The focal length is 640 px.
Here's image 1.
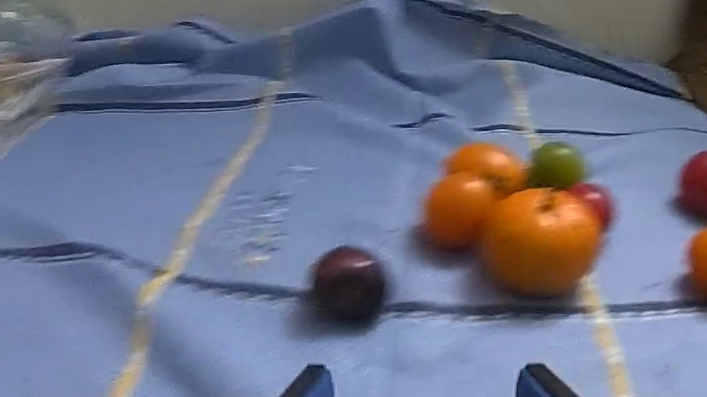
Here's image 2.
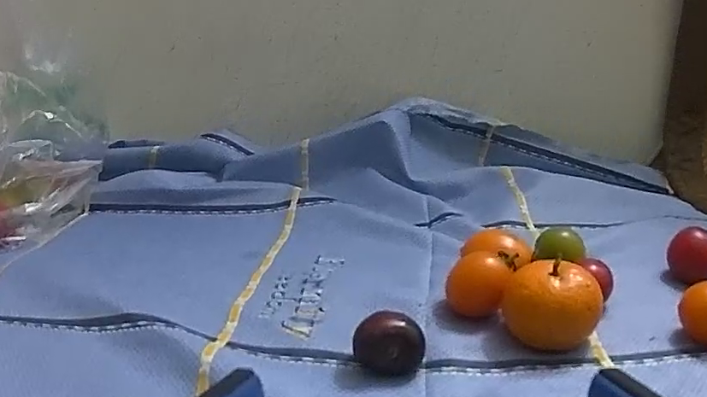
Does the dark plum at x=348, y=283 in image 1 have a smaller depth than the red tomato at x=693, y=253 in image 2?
Yes.
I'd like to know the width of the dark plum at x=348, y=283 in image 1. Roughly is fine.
1in.
